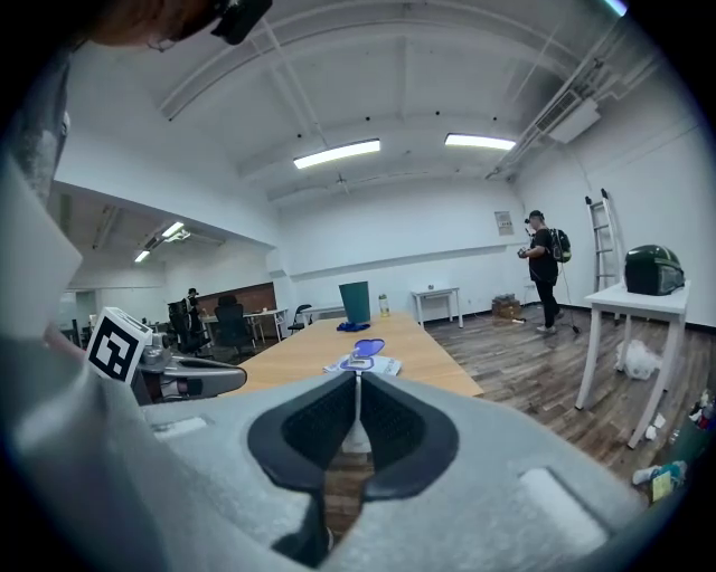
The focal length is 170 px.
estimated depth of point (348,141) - 2.161 metres.
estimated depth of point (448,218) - 3.127 metres.
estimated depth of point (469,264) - 3.157 metres.
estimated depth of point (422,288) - 3.292 metres.
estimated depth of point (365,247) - 3.326 metres.
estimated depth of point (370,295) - 3.404 metres.
